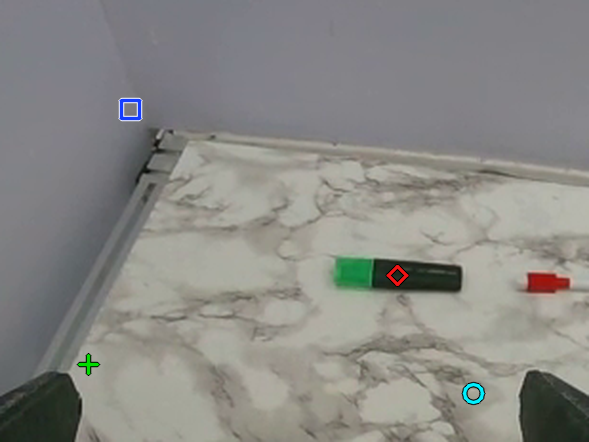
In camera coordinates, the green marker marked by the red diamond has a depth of 60.9 cm.
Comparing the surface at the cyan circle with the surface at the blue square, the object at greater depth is the surface at the blue square.
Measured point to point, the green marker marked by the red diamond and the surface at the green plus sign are 26.0 cm apart.
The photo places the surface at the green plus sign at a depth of 60.0 cm.
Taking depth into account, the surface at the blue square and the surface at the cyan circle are 44.4 cm apart.
